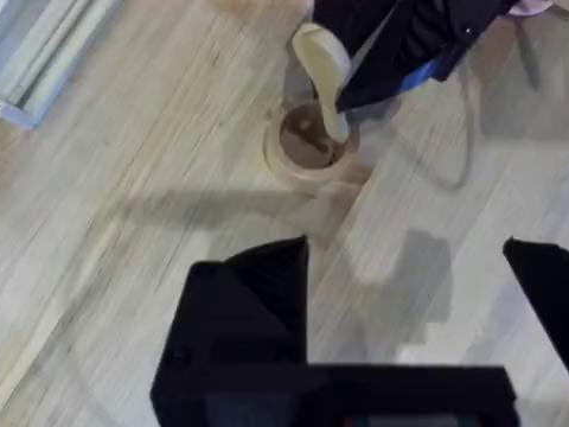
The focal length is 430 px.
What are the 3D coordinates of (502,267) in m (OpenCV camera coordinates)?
(0.174, 0.043, 0.334)

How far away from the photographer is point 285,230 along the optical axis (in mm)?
326

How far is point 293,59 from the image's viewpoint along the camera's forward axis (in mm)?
334

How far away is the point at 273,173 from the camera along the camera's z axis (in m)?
0.326

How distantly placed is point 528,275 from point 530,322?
0.727 ft

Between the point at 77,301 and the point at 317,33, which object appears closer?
the point at 317,33

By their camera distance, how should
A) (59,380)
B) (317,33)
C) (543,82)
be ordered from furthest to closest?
(543,82) → (59,380) → (317,33)

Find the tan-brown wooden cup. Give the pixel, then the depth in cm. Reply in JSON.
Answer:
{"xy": [313, 145], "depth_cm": 31.3}

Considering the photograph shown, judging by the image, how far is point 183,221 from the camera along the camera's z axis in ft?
1.061

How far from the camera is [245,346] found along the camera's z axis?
143mm

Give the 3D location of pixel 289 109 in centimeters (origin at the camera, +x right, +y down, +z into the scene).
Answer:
(0.4, -6.6, 27.4)

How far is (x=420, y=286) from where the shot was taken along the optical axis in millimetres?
330

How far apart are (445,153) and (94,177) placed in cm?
26.6

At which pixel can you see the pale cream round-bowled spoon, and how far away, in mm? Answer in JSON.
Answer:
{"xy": [324, 71], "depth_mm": 202}

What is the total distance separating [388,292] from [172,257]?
16.4 cm

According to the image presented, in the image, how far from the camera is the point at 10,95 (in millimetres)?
311

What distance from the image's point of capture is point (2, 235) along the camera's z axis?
316 mm

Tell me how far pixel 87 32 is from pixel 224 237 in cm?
17.4

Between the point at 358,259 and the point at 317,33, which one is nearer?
the point at 317,33
